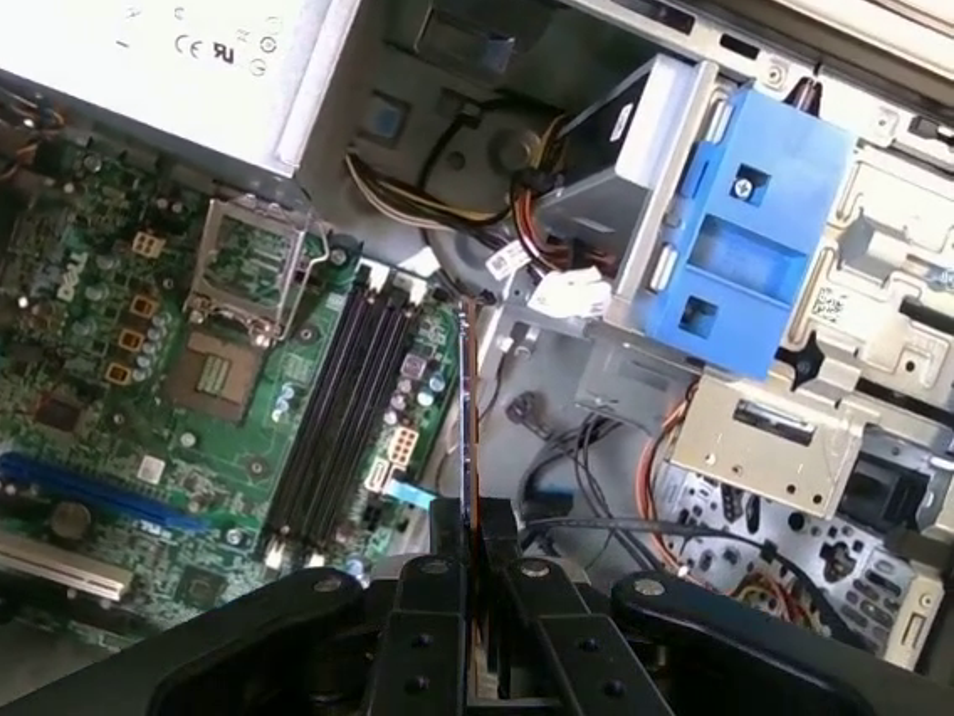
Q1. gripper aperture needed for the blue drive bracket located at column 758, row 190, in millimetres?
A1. The physical width of the blue drive bracket located at column 758, row 190 comes out to 45 millimetres.

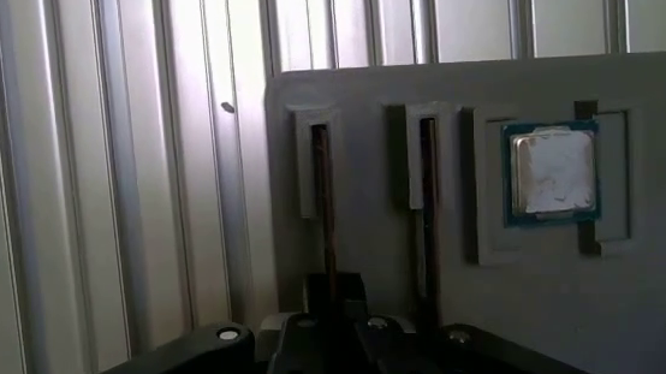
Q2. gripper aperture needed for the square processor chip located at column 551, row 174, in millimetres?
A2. The physical width of the square processor chip located at column 551, row 174 comes out to 35 millimetres.

